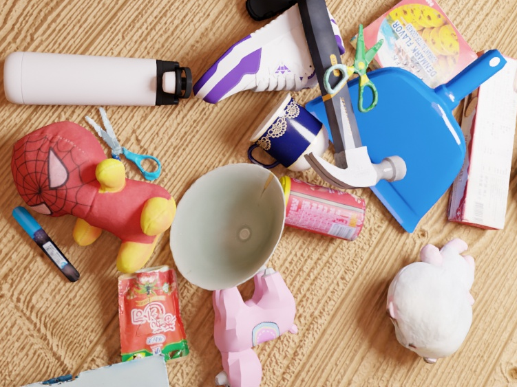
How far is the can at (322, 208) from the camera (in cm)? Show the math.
Edge pixels: (285, 200), (363, 222)
Real span across the line of sight ≈ 11.3 cm
Span in pixels = √((363 - 285)² + (222 - 200)²) = 81 px
Focal length ≈ 630 px
Depth = focal length · real span / span in pixels = 630 · 11.3 / 81 = 87.9 cm
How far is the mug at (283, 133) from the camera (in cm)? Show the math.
Edge pixels: (303, 107), (254, 163)
Real span across the line of sight ≈ 10.5 cm
Span in pixels = √((303 - 254)² + (163 - 107)²) = 74 px
Depth = focal length · real span / span in pixels = 630 · 10.5 / 74 = 89.4 cm
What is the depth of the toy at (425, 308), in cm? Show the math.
Edge pixels: (430, 243), (430, 363)
Real span across the line of sight ≈ 16.9 cm
Span in pixels = 363 - 243 = 120 px
Depth = focal length · real span / span in pixels = 630 · 16.9 / 120 = 88.7 cm
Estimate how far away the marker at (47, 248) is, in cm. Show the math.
Edge pixels: (15, 207), (77, 280)
Real span across the line of sight ≈ 12.4 cm
Span in pixels = √((77 - 15)² + (280 - 207)²) = 96 px
Depth = focal length · real span / span in pixels = 630 · 12.4 / 96 = 81.4 cm
